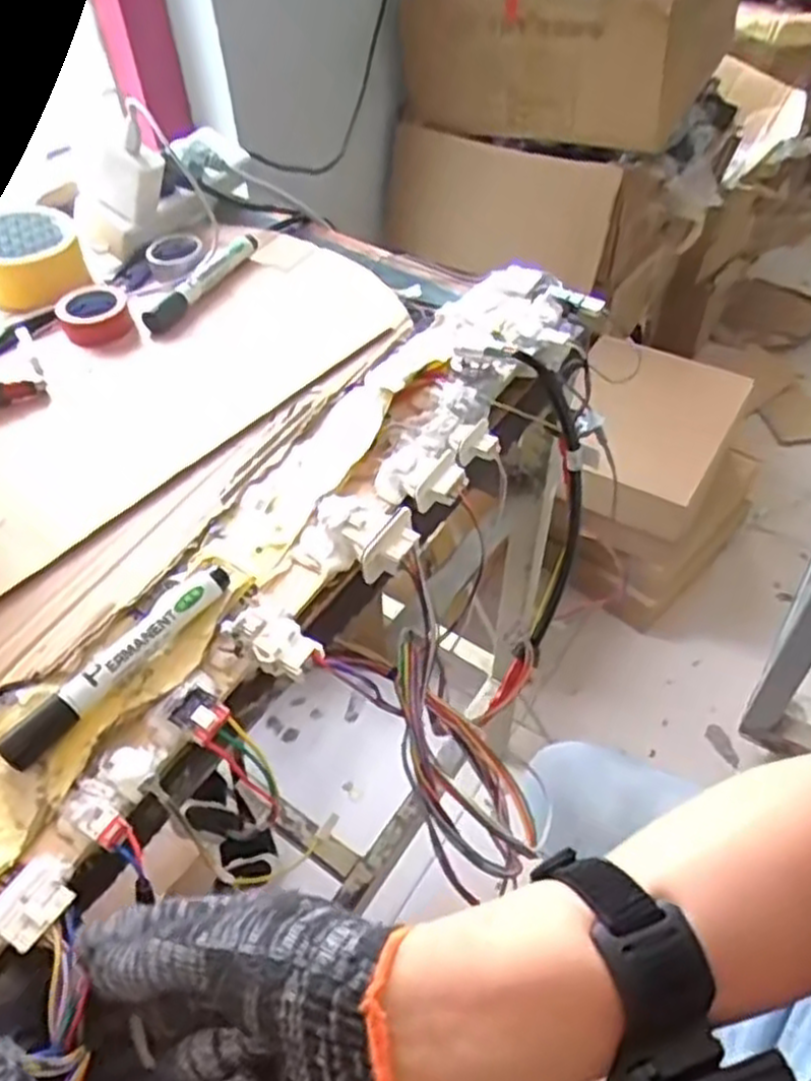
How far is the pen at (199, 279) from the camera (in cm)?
60.1
